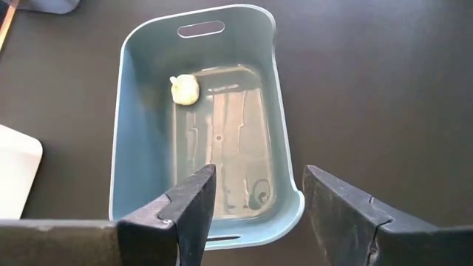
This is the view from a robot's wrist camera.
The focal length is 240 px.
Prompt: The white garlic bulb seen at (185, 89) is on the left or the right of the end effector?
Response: left

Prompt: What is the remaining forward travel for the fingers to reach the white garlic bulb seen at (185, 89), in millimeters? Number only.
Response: 170

